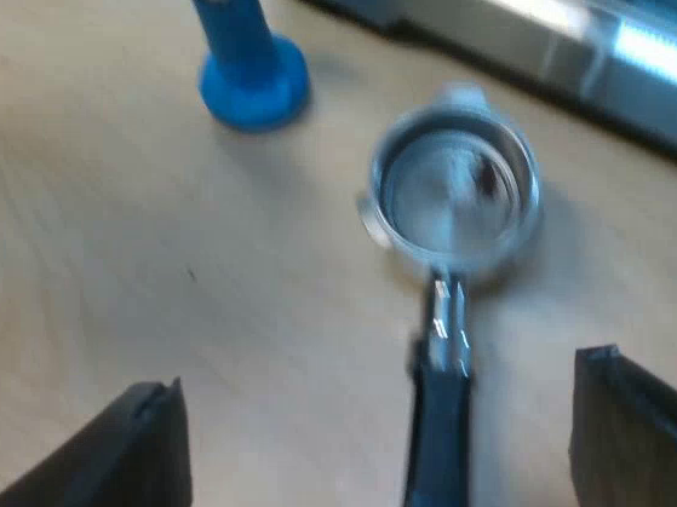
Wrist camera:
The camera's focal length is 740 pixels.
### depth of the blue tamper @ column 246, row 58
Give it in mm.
Approx. 316mm

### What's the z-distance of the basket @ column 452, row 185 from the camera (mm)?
Approx. 272mm

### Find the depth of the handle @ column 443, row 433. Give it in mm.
Approx. 254mm

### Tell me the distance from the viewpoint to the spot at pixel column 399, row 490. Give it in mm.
Approx. 279mm

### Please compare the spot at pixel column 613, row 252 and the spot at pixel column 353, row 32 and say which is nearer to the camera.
The spot at pixel column 613, row 252

